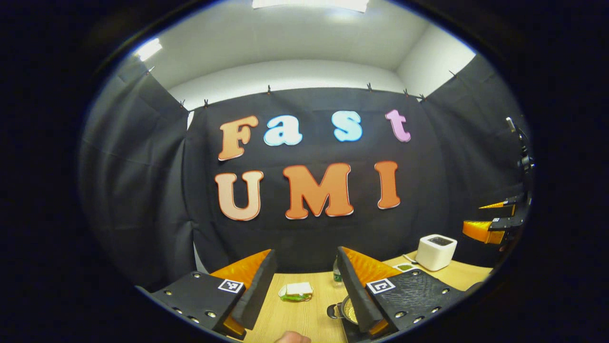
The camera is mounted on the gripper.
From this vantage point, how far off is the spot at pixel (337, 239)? 0.683m
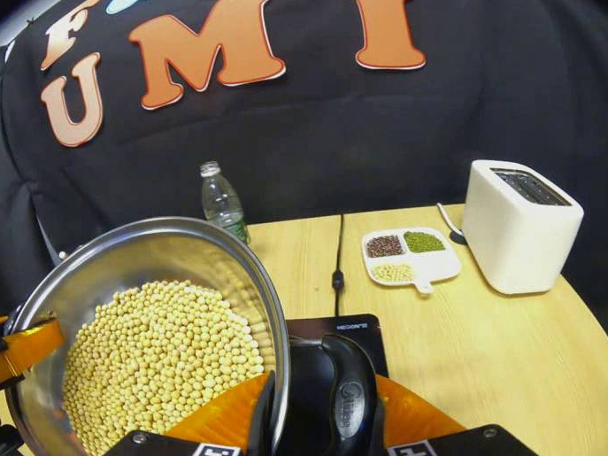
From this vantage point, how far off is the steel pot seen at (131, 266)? 0.230m
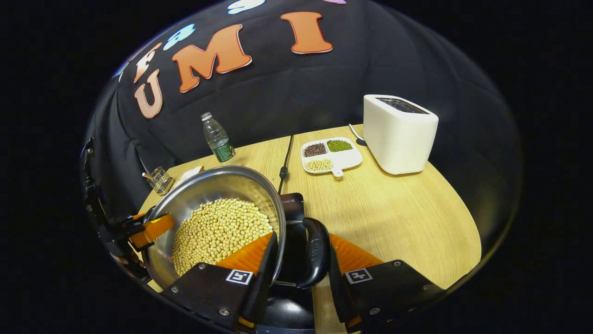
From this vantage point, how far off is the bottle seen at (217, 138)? 0.365m
